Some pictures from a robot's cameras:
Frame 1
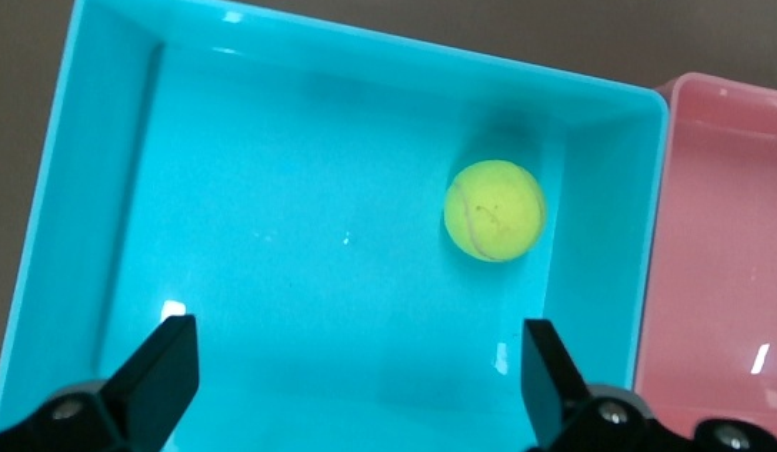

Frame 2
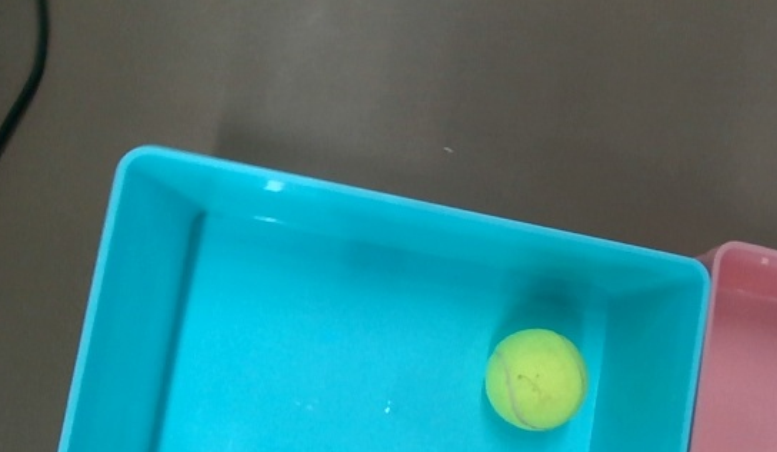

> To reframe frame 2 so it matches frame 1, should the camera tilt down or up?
down
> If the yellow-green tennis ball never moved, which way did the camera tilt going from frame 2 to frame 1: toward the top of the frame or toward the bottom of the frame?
toward the bottom of the frame
